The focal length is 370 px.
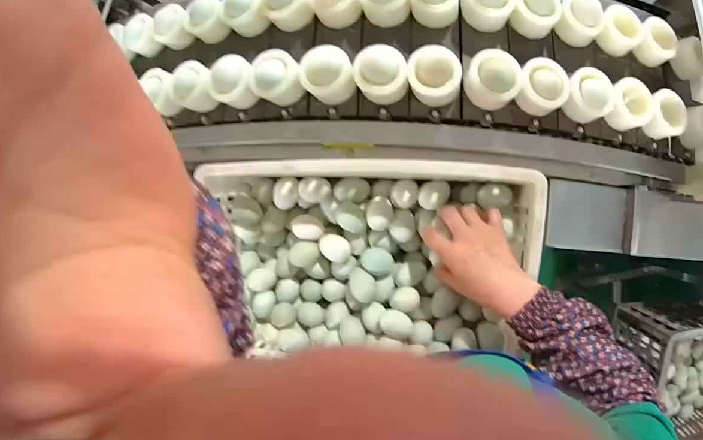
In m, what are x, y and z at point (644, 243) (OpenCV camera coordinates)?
(0.412, 0.024, 0.395)

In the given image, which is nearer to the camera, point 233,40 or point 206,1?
point 206,1

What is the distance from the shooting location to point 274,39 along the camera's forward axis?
18.09 inches

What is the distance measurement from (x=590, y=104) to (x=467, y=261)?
24.5 centimetres

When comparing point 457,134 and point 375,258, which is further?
point 375,258

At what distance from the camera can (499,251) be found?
16.30 inches

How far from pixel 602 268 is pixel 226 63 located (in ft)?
4.662

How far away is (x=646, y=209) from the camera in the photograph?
1.293 feet

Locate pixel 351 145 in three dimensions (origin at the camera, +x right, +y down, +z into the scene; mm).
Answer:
(0, -98, 478)

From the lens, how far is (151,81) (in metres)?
0.444

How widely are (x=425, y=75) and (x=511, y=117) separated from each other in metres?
0.125

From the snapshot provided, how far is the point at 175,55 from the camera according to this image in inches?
19.02

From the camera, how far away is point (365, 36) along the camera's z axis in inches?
17.29

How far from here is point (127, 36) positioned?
17.31 inches

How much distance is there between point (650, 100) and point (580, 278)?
1.025 metres

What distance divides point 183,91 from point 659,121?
2.032 ft

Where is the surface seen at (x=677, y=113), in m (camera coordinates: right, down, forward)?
(0.423, -0.153, 0.324)

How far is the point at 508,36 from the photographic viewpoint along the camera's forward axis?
406 millimetres

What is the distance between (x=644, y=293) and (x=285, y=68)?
75.52 inches

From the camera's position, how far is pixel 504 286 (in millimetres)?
392
